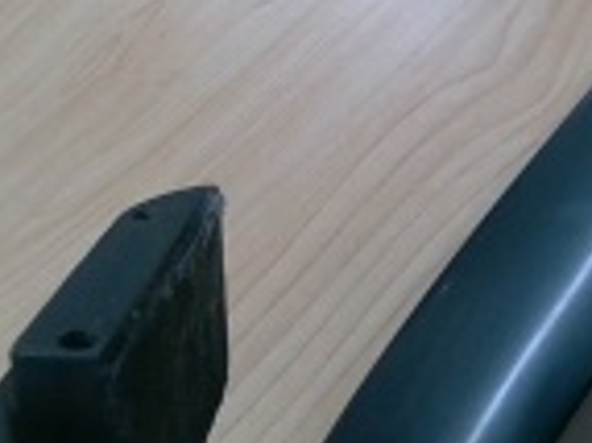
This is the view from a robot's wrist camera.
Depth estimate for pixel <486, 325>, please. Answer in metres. roughly 0.151 m
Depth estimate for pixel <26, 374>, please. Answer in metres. roughly 0.073 m
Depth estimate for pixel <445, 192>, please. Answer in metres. roughly 0.274 m
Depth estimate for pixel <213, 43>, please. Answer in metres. roughly 0.362 m
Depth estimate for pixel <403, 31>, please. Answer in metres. roughly 0.321 m
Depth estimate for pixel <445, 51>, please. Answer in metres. roughly 0.307 m
